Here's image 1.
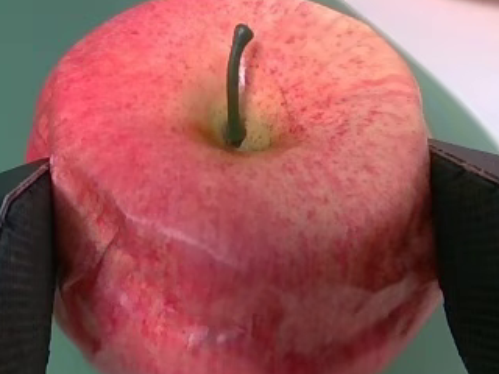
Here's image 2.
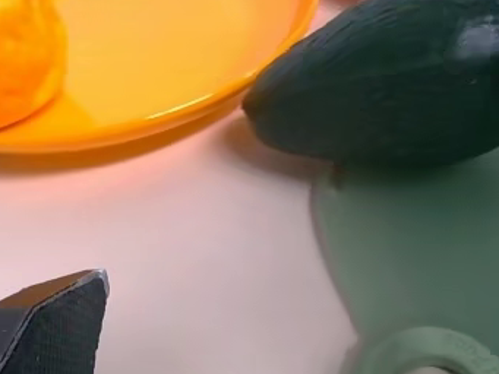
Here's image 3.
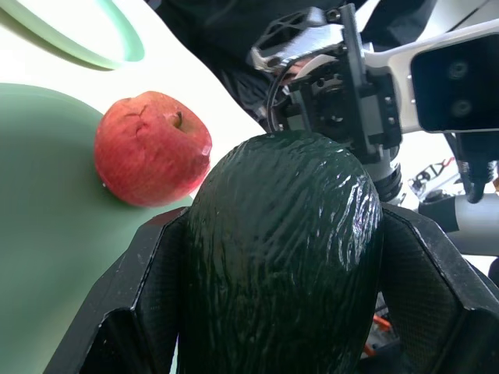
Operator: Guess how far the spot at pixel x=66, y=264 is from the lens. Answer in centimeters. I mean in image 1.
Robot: about 8.6 cm
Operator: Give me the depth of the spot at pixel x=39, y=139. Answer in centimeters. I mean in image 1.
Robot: about 9.3 cm
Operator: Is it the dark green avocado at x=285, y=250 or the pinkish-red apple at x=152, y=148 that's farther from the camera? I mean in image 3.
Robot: the pinkish-red apple
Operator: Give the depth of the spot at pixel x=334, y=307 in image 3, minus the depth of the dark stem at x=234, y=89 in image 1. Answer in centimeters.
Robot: -2.7 cm
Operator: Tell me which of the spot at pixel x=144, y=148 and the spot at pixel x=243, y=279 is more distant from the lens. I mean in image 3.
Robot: the spot at pixel x=144, y=148
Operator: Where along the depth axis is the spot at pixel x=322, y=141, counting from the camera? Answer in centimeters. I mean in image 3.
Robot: about 8.8 cm
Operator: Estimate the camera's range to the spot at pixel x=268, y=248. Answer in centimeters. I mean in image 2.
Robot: about 17.4 cm
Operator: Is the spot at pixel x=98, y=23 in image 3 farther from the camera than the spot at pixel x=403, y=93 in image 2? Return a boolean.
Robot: true
